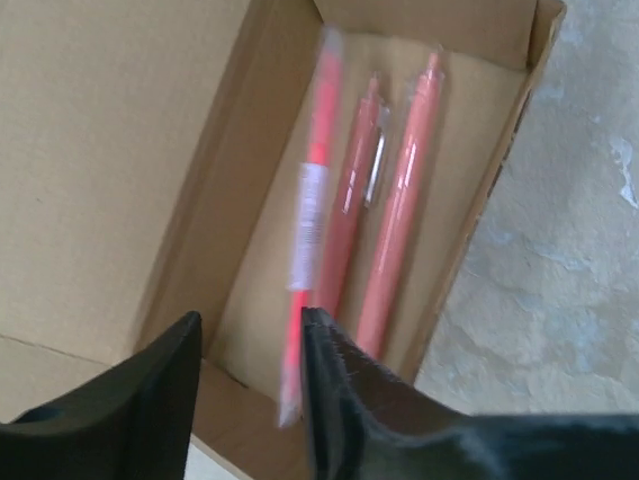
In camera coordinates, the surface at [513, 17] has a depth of 159 mm.
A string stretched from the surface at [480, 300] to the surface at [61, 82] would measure 177 mm.
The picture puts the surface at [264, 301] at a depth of 226 mm.
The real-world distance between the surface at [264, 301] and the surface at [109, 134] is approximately 100 mm.
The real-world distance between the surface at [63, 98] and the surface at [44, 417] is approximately 135 mm.
